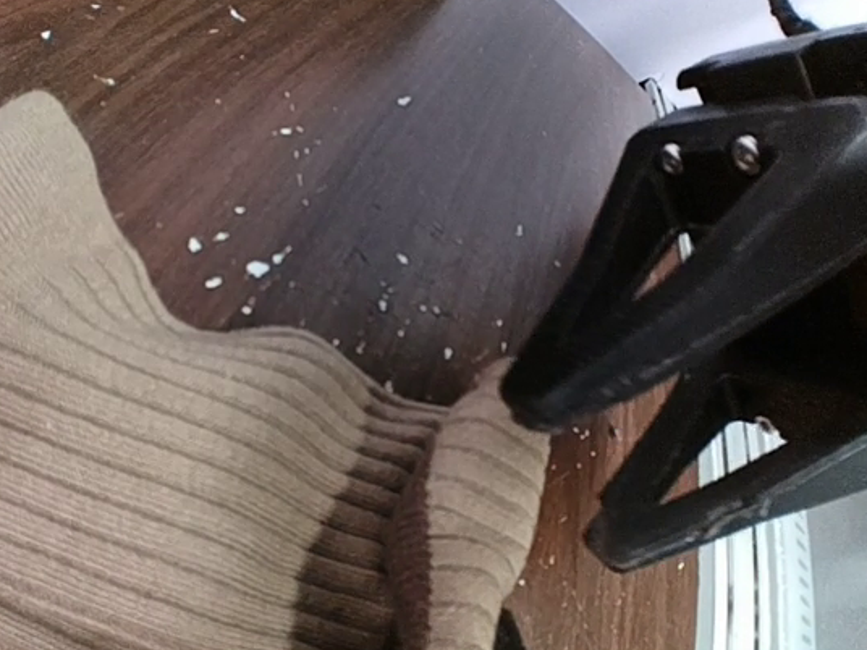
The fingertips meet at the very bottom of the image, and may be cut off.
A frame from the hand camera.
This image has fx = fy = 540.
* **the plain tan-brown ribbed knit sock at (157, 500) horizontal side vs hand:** left
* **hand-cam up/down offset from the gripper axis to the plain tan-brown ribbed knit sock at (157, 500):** up 0.033 metres
